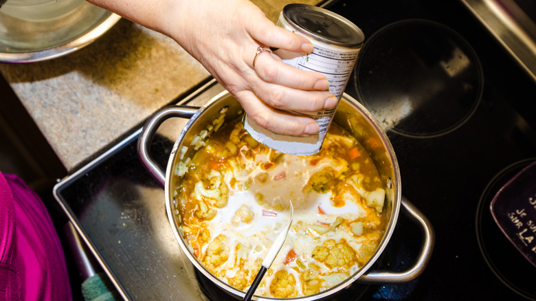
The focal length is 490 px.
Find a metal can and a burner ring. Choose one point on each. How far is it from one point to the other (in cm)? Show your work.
Metal can: pixel (322, 60), depth ~ 39.5 cm
Burner ring: pixel (419, 78), depth ~ 60.2 cm
Difference in the image plane ~ 14.2 cm
Depth difference = 60.2 - 39.5 = 20.7 cm
Total distance = sqrt(difference in the image plane**2 + depth difference**2) = sqrt(14.2**2 + 20.7**2) = 25.1 cm
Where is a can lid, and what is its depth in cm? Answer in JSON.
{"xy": [324, 25], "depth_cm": 41.7}
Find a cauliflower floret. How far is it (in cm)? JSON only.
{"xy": [335, 254], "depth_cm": 53.1}
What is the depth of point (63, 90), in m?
0.60
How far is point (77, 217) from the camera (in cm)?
55.9
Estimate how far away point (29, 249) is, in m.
0.52
